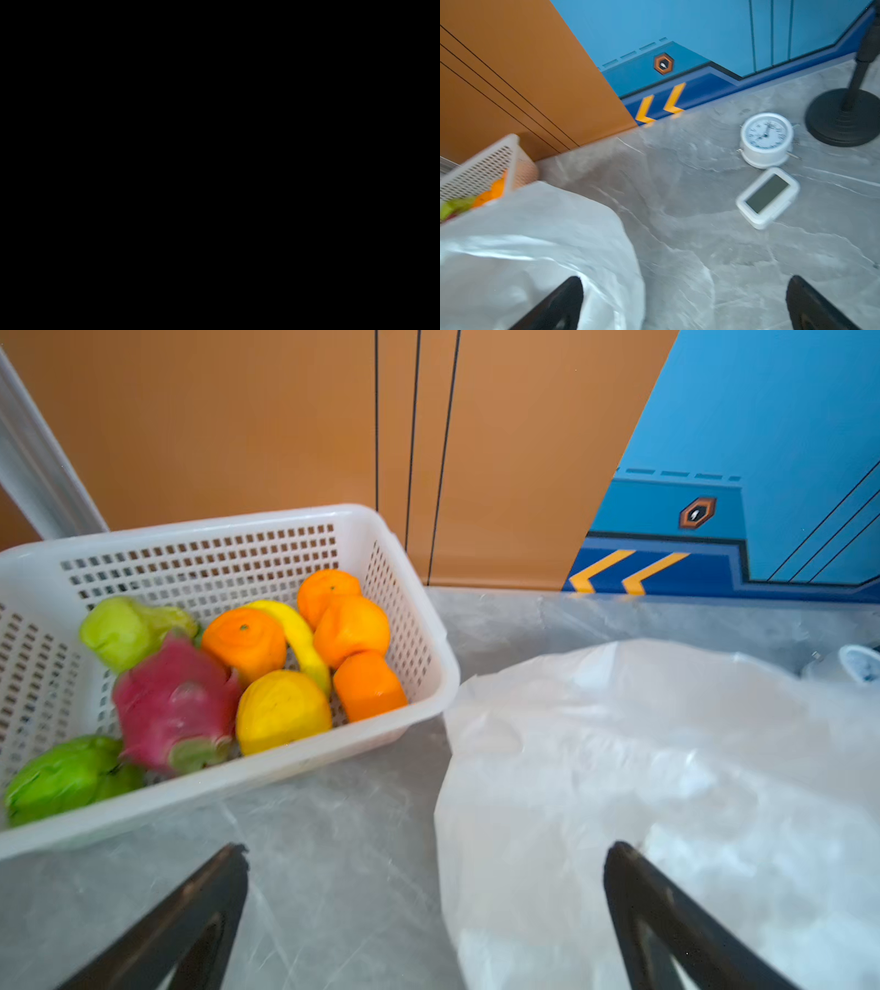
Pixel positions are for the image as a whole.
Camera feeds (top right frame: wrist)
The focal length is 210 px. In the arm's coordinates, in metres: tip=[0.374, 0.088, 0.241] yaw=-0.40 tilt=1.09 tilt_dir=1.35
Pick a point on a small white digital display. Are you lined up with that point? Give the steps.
Small white digital display: pixel (767, 197)
Going straight down, the gripper lands at: (737, 306)
Gap right in the picture ~ 0.068 m
Gap up in the picture ~ 0.127 m
Picture right, in the arm's axes = (cos(yaw), sin(yaw)) = (cos(-0.40), sin(-0.40)) = (0.921, -0.389)
Picture up, in the arm's axes = (-sin(yaw), cos(yaw)) = (0.389, 0.921)
Move = gap right * picture right + gap up * picture up = 0.068 * (0.921, -0.389) + 0.127 * (0.389, 0.921) = (0.112, 0.091) m
Goal = tip + move = (0.374, 0.088) + (0.112, 0.091) = (0.486, 0.179) m
Length of the move = sqrt(0.112**2 + 0.091**2) = 0.144 m
Lined up (within 0.02 m)? 0.144 >= 0.02, so no
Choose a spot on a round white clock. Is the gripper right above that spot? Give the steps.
Round white clock: pixel (766, 136)
Going straight down, the gripper lands at: (737, 306)
Gap right in the picture ~ 0.085 m
Gap up in the picture ~ 0.222 m
Picture right, in the arm's axes = (cos(yaw), sin(yaw)) = (cos(-0.40), sin(-0.40)) = (0.921, -0.389)
Picture up, in the arm's axes = (-sin(yaw), cos(yaw)) = (0.389, 0.921)
Move = gap right * picture right + gap up * picture up = 0.085 * (0.921, -0.389) + 0.222 * (0.389, 0.921) = (0.165, 0.171) m
Goal = tip + move = (0.374, 0.088) + (0.165, 0.171) = (0.539, 0.259) m
Length of the move = sqrt(0.165**2 + 0.171**2) = 0.238 m
Lined up (within 0.02 m)? 0.238 >= 0.02, so no
